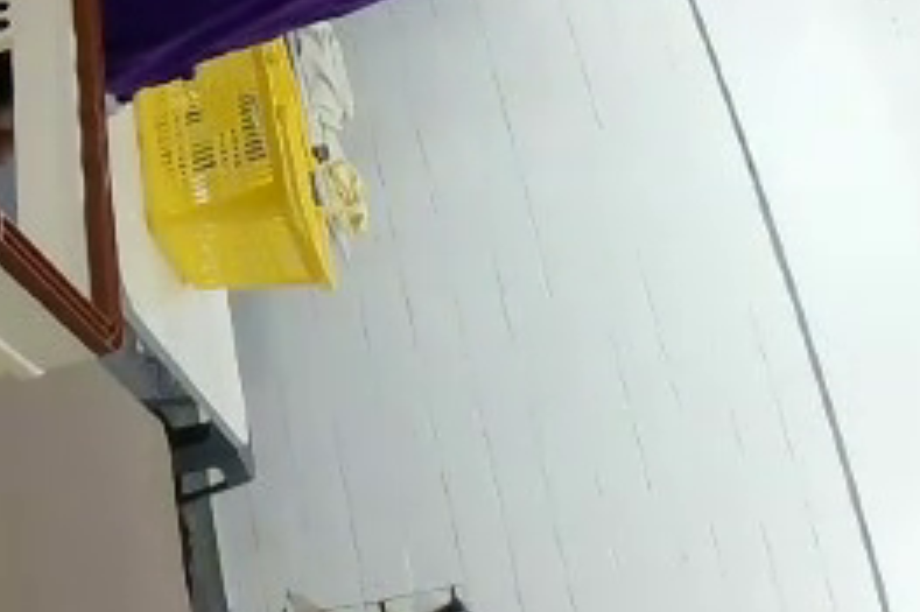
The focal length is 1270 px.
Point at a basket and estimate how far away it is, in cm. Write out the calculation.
Position in the image: (236, 215)
Edge pixels: (150, 194), (311, 162)
Apparent size = sqrt((311 - 150)**2 + (194 - 162)**2) = 164 px
Physical size ~ 20.8 cm
Distance = focal length * physical size / apparent size = 1270 * 20.8 / 164 = 161.1 cm
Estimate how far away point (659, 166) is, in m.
4.452
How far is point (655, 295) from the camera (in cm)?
434.2
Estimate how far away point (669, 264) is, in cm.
435.4
